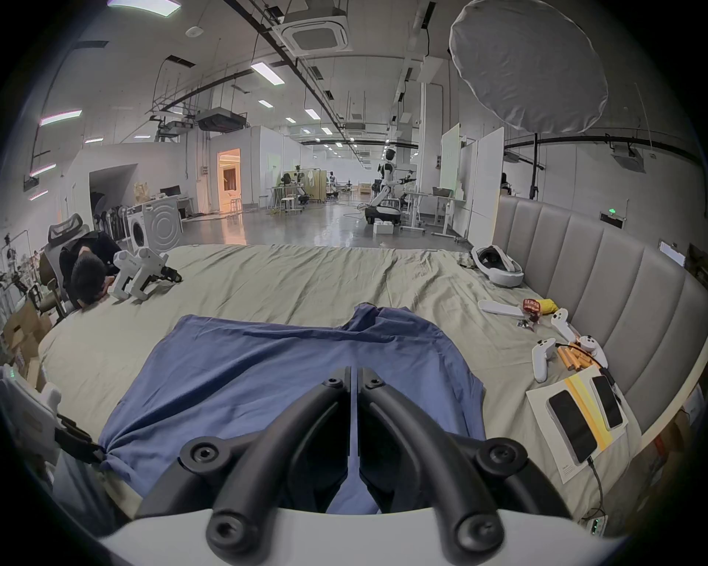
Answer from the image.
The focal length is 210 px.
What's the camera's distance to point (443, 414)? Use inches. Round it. approx. 10 inches
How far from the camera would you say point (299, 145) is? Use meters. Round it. approx. 6.18 meters
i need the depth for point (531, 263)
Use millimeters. approx. 645 millimeters
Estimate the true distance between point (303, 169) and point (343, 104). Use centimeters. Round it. approx. 274 centimeters
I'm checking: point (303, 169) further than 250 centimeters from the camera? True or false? true
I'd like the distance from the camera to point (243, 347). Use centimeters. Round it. approx. 38 centimeters
